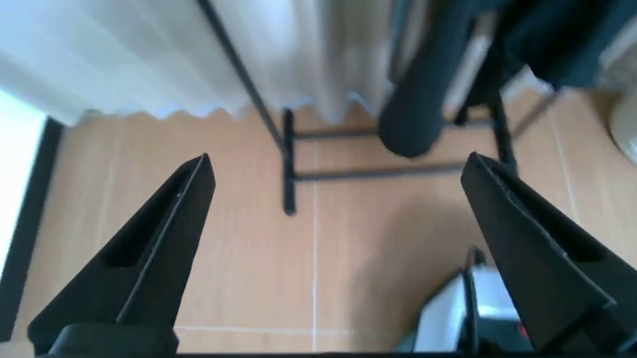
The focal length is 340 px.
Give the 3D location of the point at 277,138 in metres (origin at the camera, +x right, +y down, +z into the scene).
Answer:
(-0.127, -0.126, 1.043)

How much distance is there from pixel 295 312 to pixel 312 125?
693 millimetres

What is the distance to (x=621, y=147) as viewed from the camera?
3.587ft

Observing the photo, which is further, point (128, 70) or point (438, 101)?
point (128, 70)

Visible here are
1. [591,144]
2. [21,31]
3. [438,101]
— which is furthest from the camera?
[591,144]

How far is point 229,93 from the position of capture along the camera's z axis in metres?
1.270

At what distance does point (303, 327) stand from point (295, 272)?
6.77 inches

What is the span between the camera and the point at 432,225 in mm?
1121

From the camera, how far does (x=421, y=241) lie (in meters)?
1.106

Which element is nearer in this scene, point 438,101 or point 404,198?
point 438,101

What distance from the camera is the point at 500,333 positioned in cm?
77.6

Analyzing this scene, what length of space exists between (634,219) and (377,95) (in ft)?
2.929

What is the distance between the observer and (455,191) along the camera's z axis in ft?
3.776

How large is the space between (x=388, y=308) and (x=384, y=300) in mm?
27

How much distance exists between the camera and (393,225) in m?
1.135

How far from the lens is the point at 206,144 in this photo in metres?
1.371

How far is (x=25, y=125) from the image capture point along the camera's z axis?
1.220 metres

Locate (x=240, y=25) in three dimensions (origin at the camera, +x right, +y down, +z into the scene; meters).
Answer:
(-0.208, -0.408, 0.886)

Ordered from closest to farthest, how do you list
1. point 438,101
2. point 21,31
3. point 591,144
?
point 438,101 → point 21,31 → point 591,144

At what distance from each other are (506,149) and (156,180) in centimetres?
131.8

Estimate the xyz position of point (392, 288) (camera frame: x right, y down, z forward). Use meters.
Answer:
(0.234, 0.347, 1.063)

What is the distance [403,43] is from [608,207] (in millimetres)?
846

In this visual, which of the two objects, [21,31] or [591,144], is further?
[591,144]
